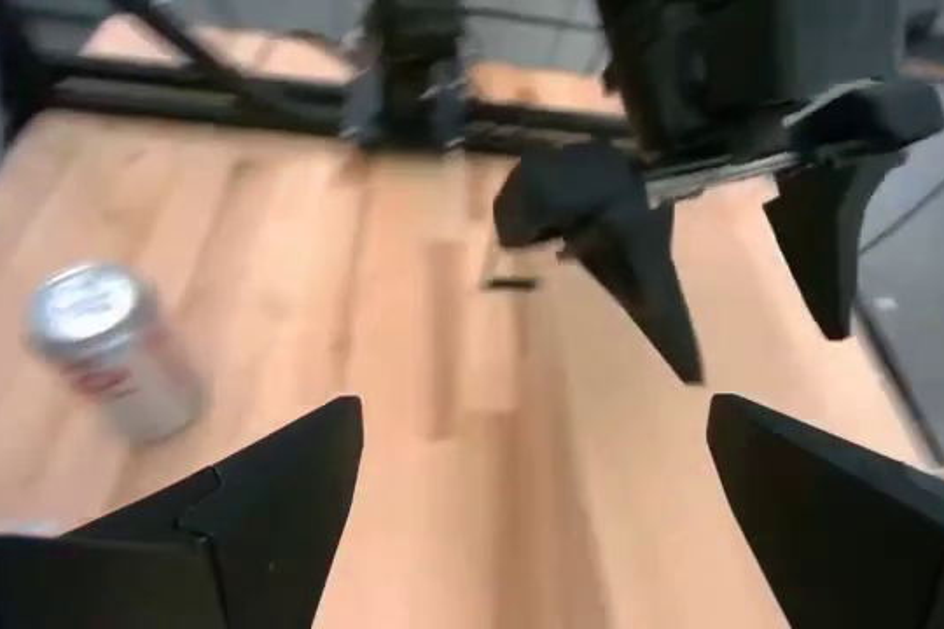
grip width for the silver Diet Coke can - 6.2 centimeters.
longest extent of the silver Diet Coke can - 12.7 centimeters.
